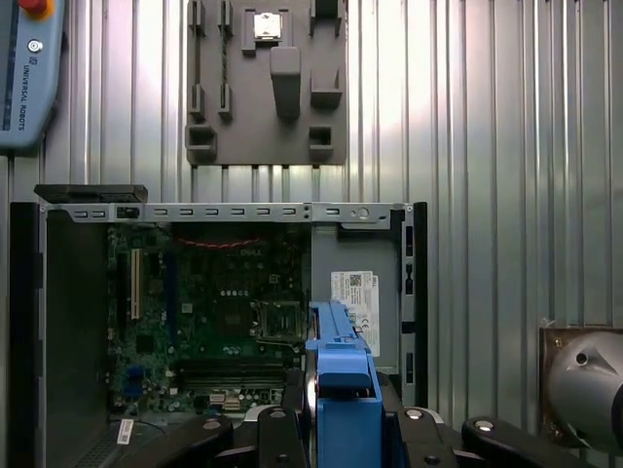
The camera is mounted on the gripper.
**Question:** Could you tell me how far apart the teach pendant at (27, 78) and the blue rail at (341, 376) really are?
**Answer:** Roughly 54.3 cm in a straight line.

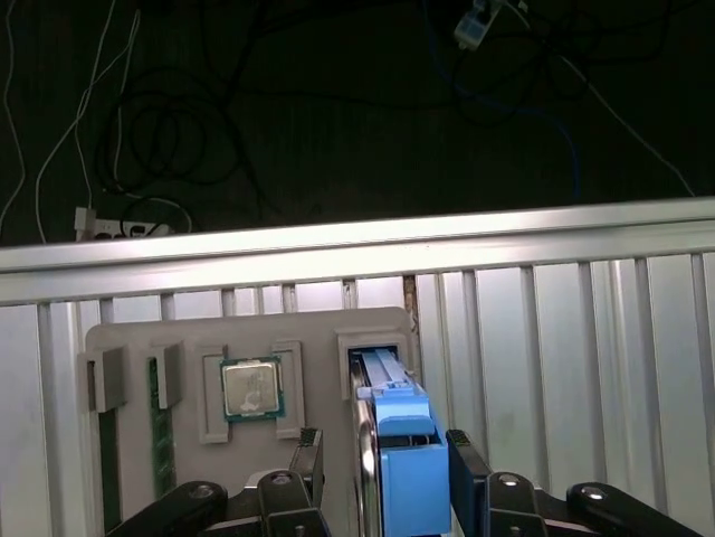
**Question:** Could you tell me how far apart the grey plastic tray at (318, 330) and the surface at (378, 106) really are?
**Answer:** Roughly 96.8 cm in a straight line.

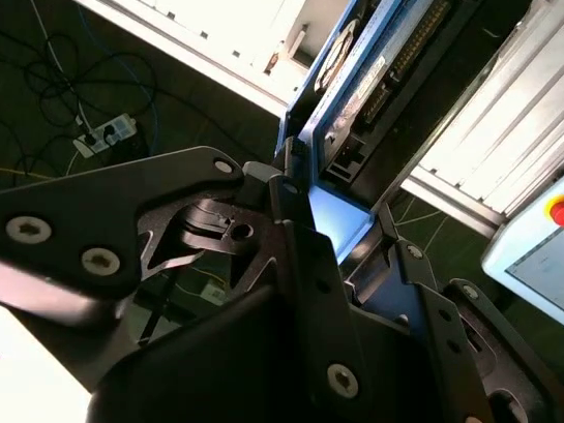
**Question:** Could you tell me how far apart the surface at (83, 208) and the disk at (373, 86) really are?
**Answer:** Roughly 8.9 cm in a straight line.

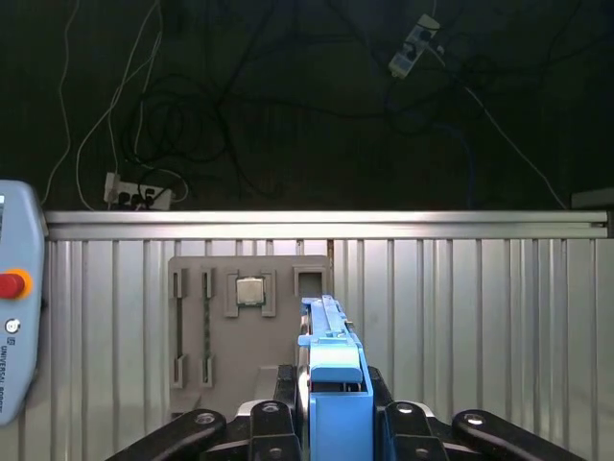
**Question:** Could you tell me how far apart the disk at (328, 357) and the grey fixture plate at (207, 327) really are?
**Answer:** Roughly 37.5 cm in a straight line.

